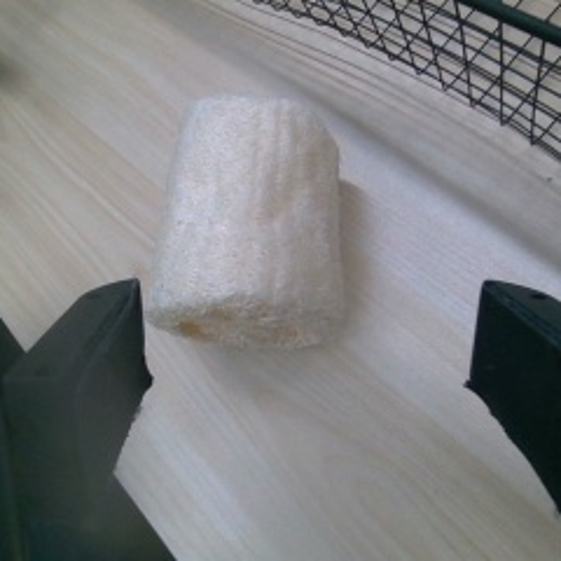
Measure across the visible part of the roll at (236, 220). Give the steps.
Real span ≈ 5.8 cm
Endpoints: (164, 216), (339, 228)
Span in the image = √((339 - 164)² + (228 - 216)²) = 175 px
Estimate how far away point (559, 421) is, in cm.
7.6
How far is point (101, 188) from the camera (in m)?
0.263
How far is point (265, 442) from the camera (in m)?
0.198
